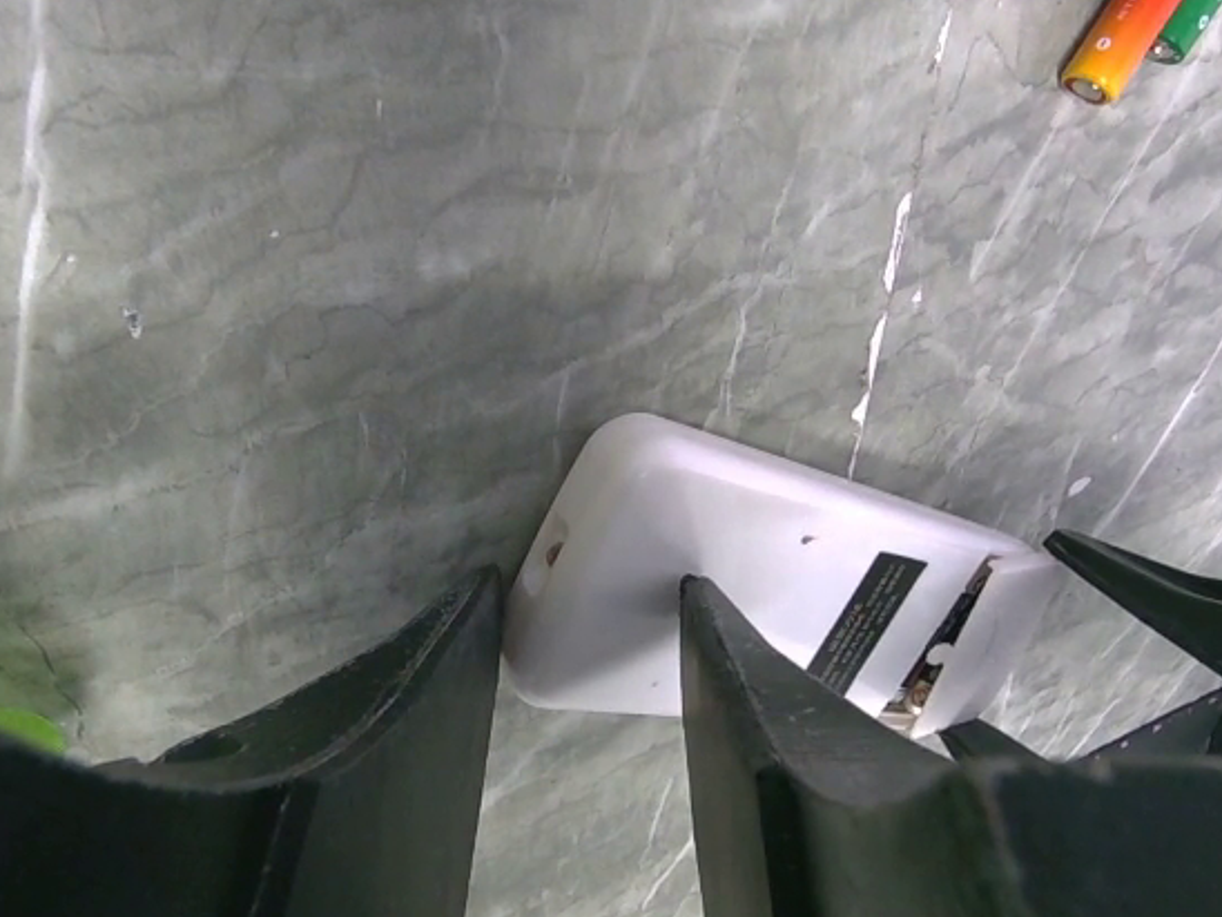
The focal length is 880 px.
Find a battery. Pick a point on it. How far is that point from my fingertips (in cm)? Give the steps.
Where the fingertips would meet: pixel (591, 593), depth ~ 14.9 cm
Battery: pixel (1111, 27), depth ~ 15.0 cm
Forward = object depth - fingertip depth = 15.0 - 14.9 = 0.1 cm
Right of the fingertips ~ 9.0 cm
Down from the fingertips ~ -9.8 cm
Straight-line distance = sqrt(forward**2 + right**2 + down**2) = sqrt(0.1**2 + 9.0**2 + (-9.8)**2) = 13.3 cm
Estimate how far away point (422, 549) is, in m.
0.143
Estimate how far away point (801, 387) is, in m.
0.165
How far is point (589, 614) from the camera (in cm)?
14.5
